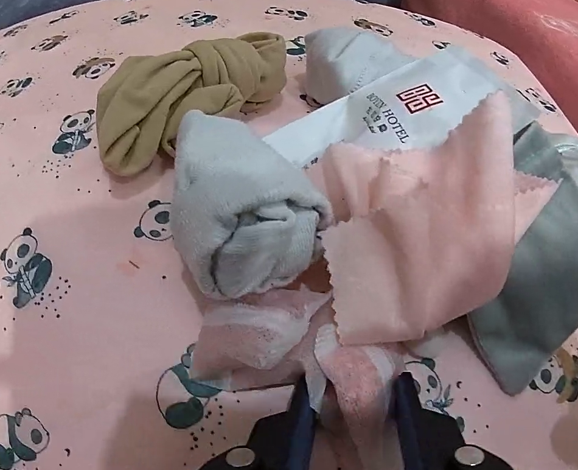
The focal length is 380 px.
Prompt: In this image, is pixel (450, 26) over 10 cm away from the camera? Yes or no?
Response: Yes

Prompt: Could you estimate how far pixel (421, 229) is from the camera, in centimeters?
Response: Approx. 10 cm

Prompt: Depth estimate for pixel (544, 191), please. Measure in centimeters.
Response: Approx. 11 cm

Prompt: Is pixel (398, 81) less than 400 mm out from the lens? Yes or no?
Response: Yes

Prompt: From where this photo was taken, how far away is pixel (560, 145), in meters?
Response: Approx. 0.12 m

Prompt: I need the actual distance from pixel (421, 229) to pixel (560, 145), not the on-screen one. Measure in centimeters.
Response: Approx. 8 cm

